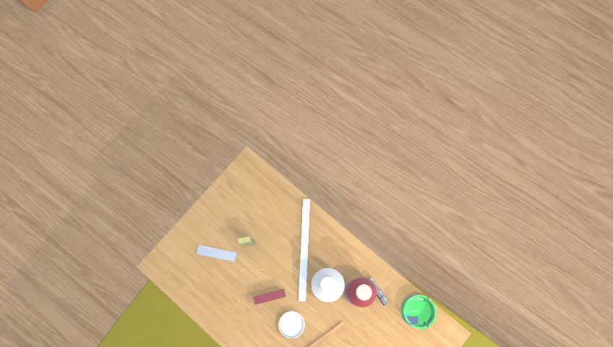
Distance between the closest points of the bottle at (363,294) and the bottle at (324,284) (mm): 6
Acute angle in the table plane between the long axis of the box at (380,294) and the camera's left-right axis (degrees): 56
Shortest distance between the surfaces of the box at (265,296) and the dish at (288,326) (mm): 32
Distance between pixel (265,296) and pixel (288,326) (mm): 88
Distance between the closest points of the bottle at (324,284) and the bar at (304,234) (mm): 13
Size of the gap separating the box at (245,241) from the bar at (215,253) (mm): 20
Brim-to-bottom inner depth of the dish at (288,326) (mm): 16
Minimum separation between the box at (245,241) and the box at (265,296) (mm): 113
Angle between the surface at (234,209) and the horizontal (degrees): 0
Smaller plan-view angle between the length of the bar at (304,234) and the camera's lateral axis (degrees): 88
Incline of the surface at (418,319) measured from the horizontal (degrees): 0
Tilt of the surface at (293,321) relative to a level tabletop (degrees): 0
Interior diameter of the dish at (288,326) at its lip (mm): 53
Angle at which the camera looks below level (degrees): 77
